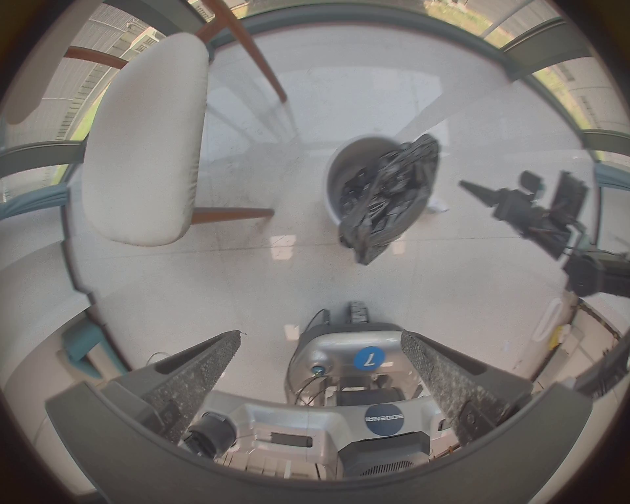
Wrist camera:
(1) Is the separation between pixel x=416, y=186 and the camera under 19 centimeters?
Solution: No.
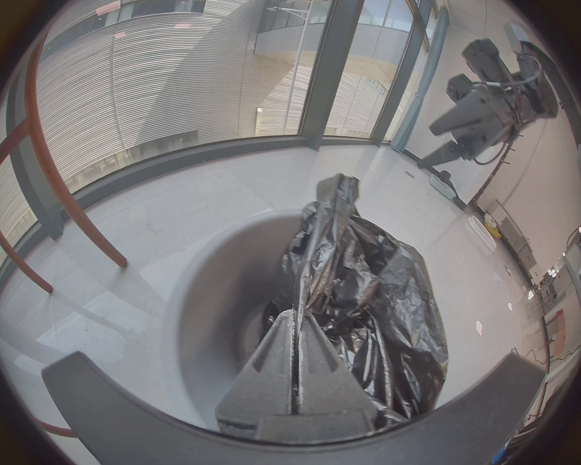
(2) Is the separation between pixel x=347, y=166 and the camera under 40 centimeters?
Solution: No.
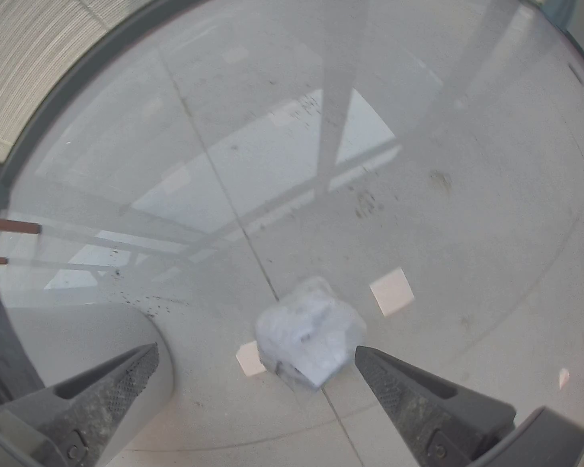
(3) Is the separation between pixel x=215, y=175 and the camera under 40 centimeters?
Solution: Yes.
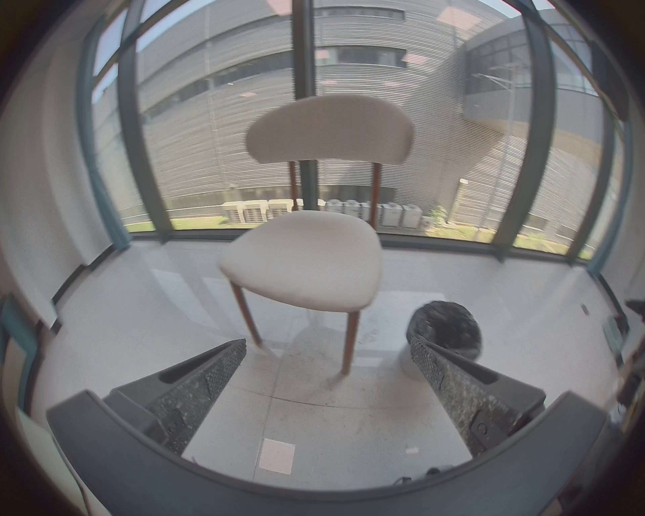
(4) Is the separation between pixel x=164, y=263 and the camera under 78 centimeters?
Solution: No.
